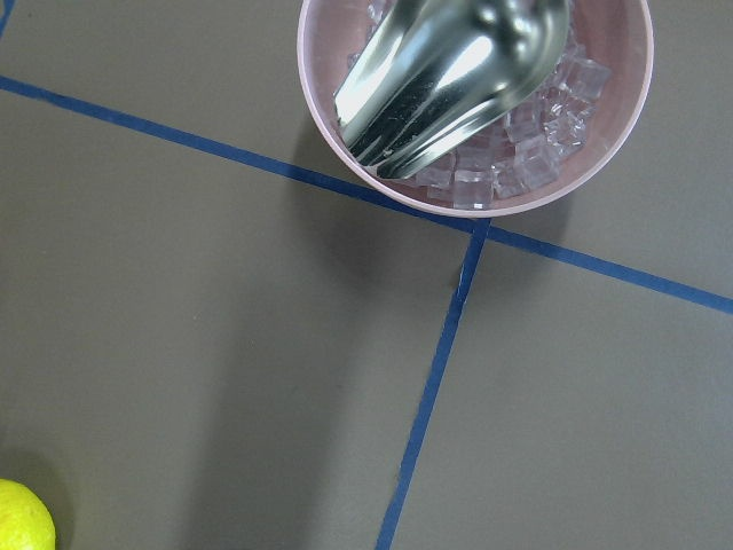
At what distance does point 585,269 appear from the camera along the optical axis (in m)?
0.382

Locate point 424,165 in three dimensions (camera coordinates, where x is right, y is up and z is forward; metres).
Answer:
(0.034, 0.066, 0.322)

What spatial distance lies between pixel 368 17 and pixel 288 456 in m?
0.312

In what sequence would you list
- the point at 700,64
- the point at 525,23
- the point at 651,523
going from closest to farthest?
the point at 525,23 → the point at 651,523 → the point at 700,64

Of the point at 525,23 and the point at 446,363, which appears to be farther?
the point at 446,363

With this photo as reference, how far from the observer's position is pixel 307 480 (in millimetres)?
377

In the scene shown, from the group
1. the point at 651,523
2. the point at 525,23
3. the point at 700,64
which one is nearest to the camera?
the point at 525,23

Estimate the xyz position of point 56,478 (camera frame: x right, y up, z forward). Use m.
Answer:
(-0.225, -0.149, 0.382)

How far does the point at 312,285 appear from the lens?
0.388 m

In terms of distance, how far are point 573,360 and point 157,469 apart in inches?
12.12

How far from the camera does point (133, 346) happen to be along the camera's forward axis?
1.274ft

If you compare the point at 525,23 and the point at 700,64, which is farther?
the point at 700,64

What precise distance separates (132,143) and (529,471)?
37.7cm

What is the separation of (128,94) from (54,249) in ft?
0.425

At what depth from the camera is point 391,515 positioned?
37.3cm

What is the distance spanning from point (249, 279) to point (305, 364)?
0.075m

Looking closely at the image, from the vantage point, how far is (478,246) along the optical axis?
0.386 metres

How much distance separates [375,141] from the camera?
331 millimetres

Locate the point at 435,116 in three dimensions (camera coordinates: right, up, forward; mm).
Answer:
(42, 96, 325)

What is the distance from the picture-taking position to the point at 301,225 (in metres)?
0.392

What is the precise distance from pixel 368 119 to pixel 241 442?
24.1 cm

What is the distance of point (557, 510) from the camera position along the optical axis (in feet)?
1.213

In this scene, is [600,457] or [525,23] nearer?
[525,23]
